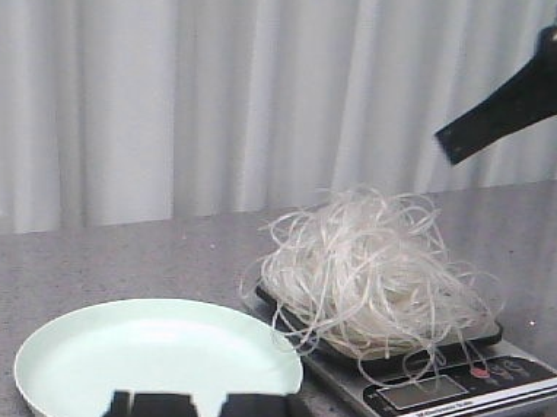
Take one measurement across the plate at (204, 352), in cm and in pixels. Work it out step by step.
Physical span ≈ 18.3 cm
Edges: (13, 373), (302, 373)
Span in pixels = 302 − 13 = 289 px
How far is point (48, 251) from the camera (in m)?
0.70
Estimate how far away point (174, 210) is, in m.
0.84
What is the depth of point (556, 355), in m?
0.55
